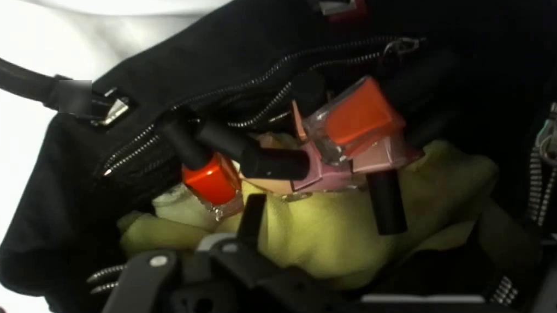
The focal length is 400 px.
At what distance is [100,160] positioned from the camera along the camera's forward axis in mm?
227

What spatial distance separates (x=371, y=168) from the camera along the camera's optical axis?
20.7cm

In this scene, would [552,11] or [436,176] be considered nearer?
[552,11]

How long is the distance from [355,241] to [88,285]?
15.0 cm

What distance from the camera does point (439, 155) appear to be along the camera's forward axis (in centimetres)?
25.0

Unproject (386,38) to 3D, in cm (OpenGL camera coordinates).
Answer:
(5.4, 5.9, -19.5)

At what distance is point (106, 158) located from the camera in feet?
0.75

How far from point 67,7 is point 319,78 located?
159mm

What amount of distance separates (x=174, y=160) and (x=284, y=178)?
0.251 feet

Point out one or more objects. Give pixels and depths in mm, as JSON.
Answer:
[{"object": "pink bottle", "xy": [383, 156], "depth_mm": 202}]

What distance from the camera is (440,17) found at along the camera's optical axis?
0.18 meters

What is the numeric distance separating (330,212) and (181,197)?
10.2cm

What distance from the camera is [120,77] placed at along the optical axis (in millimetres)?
199

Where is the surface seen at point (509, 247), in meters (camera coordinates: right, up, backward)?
(0.080, -0.032, -0.136)

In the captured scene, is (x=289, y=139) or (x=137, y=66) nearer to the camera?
(x=137, y=66)

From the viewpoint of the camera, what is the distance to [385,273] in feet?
0.86

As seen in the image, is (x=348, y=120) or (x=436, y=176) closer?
(x=348, y=120)

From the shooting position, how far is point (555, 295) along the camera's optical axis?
0.281ft
